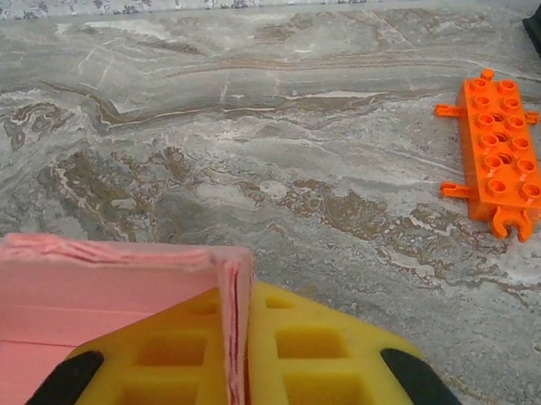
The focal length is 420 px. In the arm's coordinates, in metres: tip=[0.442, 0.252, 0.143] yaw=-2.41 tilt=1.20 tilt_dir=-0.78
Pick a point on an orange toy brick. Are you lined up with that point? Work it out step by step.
Orange toy brick: at (504, 192)
Where the gripper would land, going straight down: (241, 306)
Gap right in the image ≈ 0.123 m
Gap up in the image ≈ 0.089 m
Image right, in the arm's axes = (cos(yaw), sin(yaw)) = (cos(-2.41), sin(-2.41)) = (-0.744, -0.668)
Image up, in the arm's axes = (-sin(yaw), cos(yaw)) = (0.668, -0.744)
Move = gap right × image right + gap up × image up = 0.123 × (-0.744, -0.668) + 0.089 × (0.668, -0.744) = (-0.032, -0.148) m
Goal = tip + move = (0.442, 0.252) + (-0.032, -0.148) = (0.410, 0.104) m
Length of the move = √((-0.032)² + (-0.148)²) = 0.151 m
Lined up (within 0.02 m)? 0.151 ≥ 0.02, so no
